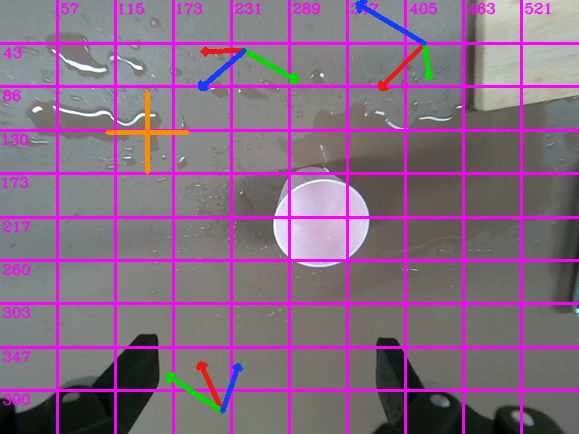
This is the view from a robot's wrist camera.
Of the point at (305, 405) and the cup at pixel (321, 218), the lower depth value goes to the cup at pixel (321, 218).
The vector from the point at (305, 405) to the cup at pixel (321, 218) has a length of 10.5 inches.
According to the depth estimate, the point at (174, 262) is 15.6 inches from the camera.
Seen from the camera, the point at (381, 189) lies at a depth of 14.9 inches.
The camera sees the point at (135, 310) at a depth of 16.4 inches.
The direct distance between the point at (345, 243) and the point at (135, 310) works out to 10.0 inches.
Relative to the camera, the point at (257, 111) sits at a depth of 13.5 inches.
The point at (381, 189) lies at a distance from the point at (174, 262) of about 9.0 inches.
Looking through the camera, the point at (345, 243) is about 12.7 inches away.
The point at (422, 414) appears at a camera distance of 3.9 inches.
